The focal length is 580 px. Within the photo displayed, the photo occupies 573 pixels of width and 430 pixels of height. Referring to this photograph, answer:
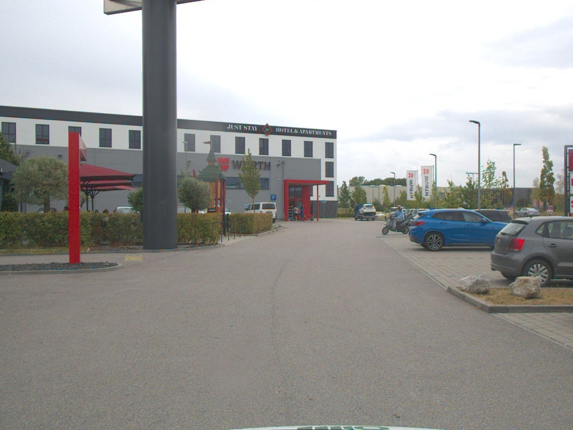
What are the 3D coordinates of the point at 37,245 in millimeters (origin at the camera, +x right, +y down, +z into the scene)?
(-8462, 1002, 20087)

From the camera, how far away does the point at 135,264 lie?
1593cm

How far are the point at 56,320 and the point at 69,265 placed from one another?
22.8 ft

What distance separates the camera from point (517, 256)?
11.8 meters

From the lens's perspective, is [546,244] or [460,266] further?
[460,266]

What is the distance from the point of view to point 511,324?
7.87 metres

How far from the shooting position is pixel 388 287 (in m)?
11.7

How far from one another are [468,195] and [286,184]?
64.5ft

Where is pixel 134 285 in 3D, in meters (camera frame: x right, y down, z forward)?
(-3.09, 1.36, 11.92)

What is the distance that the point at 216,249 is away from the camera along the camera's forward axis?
823 inches

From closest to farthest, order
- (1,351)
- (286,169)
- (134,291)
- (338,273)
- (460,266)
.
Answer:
(1,351) < (134,291) < (338,273) < (460,266) < (286,169)

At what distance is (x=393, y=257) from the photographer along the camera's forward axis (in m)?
18.8

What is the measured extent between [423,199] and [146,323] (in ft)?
230

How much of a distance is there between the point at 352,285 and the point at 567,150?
73.4ft

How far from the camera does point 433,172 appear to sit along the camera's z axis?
72164mm

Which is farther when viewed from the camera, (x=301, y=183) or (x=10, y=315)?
(x=301, y=183)

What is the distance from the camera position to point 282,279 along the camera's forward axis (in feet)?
42.5

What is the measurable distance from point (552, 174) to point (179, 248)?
4660 cm

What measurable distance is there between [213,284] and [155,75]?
11025mm

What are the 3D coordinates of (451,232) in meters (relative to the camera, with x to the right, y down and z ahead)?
(6.19, 0.64, 21.48)

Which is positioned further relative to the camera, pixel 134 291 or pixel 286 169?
pixel 286 169

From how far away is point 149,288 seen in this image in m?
11.5

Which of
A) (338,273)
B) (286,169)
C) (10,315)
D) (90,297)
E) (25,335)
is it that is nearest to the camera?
(25,335)
